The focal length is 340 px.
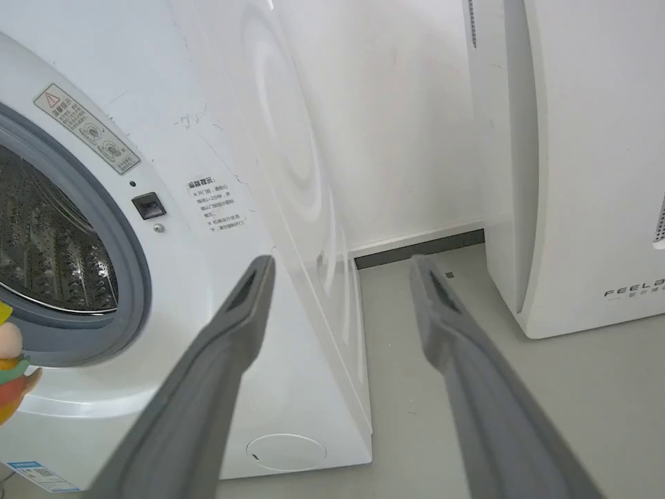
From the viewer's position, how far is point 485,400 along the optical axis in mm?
69

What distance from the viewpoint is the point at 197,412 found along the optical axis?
64mm

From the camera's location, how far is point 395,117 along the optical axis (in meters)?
0.73

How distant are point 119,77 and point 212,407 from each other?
25.3 cm

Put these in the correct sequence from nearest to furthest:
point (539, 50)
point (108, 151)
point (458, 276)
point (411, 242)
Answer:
point (108, 151) < point (539, 50) < point (458, 276) < point (411, 242)

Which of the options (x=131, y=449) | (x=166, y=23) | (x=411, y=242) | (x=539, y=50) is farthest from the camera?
(x=411, y=242)

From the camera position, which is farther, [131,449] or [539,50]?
[539,50]

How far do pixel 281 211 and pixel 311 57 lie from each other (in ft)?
1.58

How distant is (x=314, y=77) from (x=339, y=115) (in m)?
0.09

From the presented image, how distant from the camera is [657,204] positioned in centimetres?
43.3

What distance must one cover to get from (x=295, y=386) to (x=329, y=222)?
1.059 ft

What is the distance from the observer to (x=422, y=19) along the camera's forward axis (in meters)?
0.63

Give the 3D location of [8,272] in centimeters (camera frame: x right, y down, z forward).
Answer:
(-47.4, 3.4, 48.7)

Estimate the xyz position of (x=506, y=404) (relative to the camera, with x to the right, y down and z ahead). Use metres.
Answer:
(0.034, 0.031, 0.066)

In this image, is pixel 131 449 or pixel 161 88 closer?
pixel 131 449

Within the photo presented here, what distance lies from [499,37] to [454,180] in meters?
0.42

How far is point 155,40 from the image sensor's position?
21.8cm

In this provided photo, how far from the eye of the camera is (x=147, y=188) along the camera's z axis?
0.963 feet

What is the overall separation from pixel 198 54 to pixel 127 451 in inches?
9.83

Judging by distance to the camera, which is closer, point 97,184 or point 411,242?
point 97,184

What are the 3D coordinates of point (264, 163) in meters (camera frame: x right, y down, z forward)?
(-0.065, -0.083, 0.325)

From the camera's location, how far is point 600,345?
0.57 metres

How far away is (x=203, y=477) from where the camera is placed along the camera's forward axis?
0.06m
